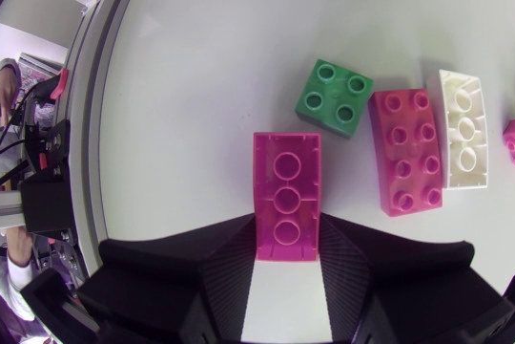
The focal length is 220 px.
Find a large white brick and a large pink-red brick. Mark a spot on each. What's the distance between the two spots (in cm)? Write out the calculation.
Large white brick: at (463, 129), depth ≈ 8.8 cm
Large pink-red brick: at (286, 191), depth ≈ 10.3 cm
Gap across the image ≈ 9.9 cm
Depth gap = 10.3 - 8.8 = 1.5 cm
Total distance = √(gap across the image² + depth gap²) = √(9.9² + 1.5²) = 10.0 cm
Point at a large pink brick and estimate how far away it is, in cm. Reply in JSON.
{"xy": [406, 151], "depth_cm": 9.4}
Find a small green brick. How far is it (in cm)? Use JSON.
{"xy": [334, 97], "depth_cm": 10.2}
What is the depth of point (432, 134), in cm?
9.0
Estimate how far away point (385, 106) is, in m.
0.094
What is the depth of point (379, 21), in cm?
11.5
